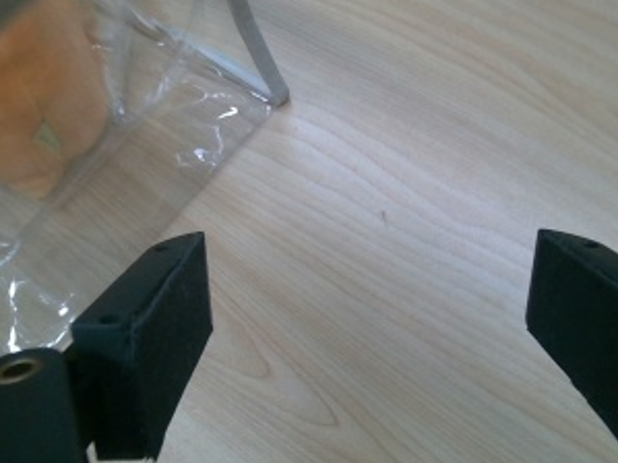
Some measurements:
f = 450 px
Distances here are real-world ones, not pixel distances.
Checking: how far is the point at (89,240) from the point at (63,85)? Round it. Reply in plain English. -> Straight line: 0.08 metres.
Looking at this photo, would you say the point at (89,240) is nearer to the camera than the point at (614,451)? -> No.
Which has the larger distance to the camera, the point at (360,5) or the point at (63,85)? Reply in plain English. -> The point at (360,5).
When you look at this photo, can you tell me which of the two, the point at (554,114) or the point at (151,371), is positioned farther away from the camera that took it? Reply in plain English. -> The point at (554,114) is the farther one.
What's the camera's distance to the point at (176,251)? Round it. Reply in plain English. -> I'd estimate 0.09 metres.
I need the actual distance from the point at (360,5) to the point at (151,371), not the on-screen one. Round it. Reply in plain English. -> The distance is about 0.30 metres.
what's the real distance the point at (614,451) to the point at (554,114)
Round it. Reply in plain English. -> 0.18 metres or so.
